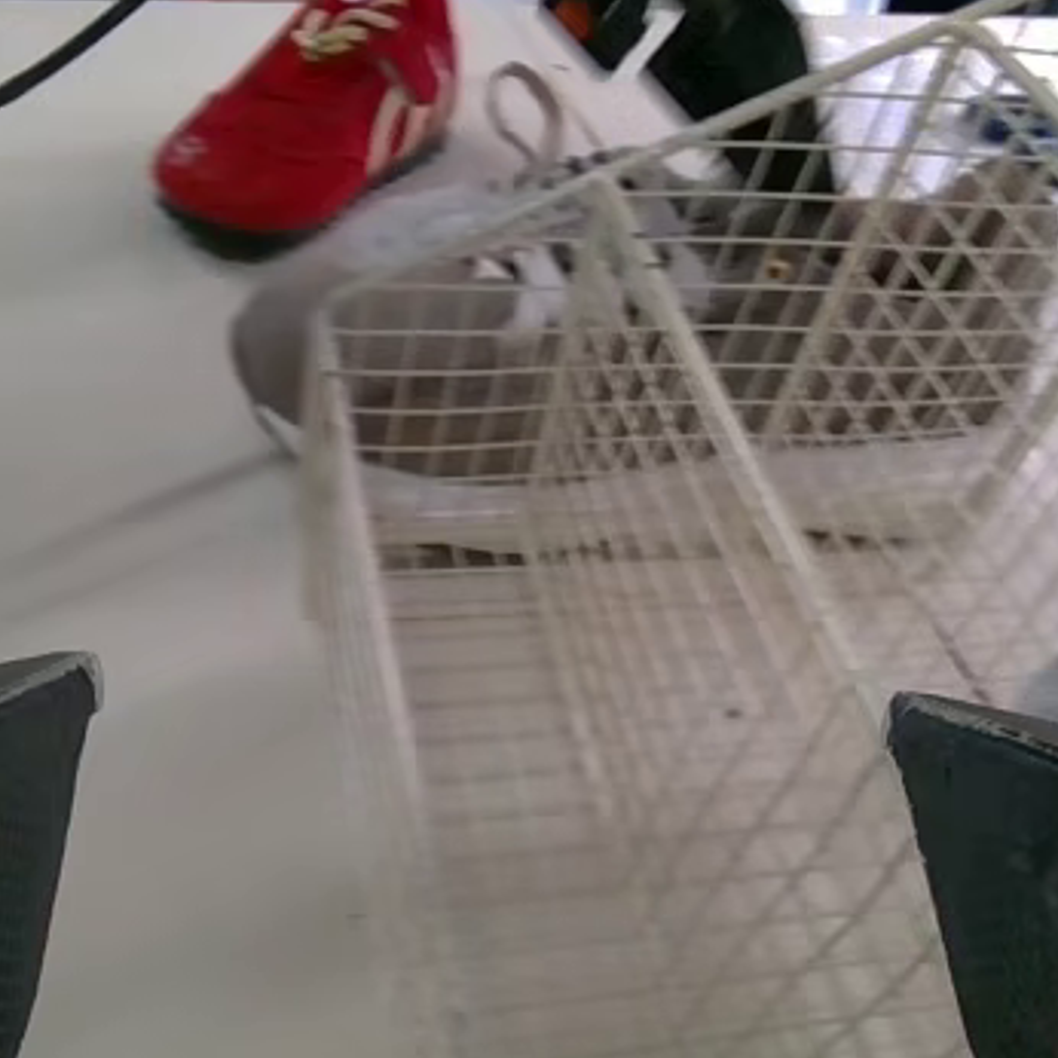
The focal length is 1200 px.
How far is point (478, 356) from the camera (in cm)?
31.2
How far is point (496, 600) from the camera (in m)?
0.355
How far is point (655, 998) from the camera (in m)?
0.277
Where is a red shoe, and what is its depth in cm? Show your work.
Pixel: (344, 105)
Edge pixels: (260, 52), (388, 180)
Apparent size = √((388 - 260)² + (180 - 52)²) = 181 px
Real size ≈ 6.9 cm
Distance = focal length · real size / apparent size = 1200 · 6.9 / 181 = 45.7 cm
